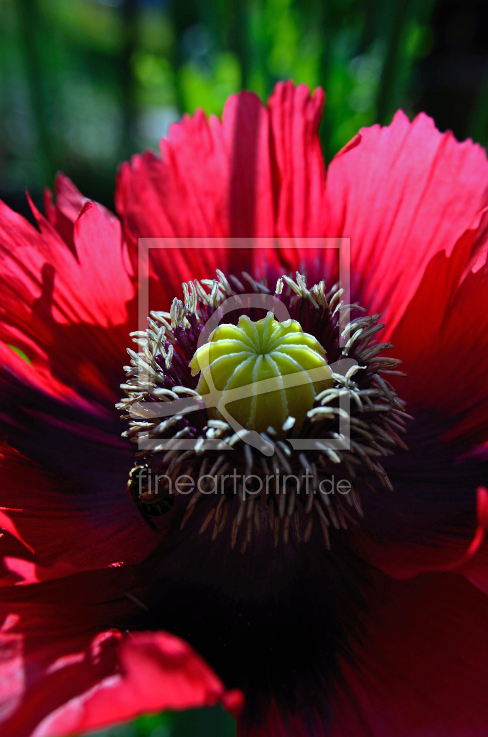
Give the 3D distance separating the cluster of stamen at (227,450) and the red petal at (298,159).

48 millimeters.

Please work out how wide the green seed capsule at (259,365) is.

18 millimeters.

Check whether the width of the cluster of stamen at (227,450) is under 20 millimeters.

No.

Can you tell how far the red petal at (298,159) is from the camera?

162 millimeters.

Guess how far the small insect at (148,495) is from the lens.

135 millimeters.

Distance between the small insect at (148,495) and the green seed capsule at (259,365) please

22 millimeters.

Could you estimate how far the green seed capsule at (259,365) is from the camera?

142 millimeters.

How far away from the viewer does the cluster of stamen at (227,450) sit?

141 millimeters.

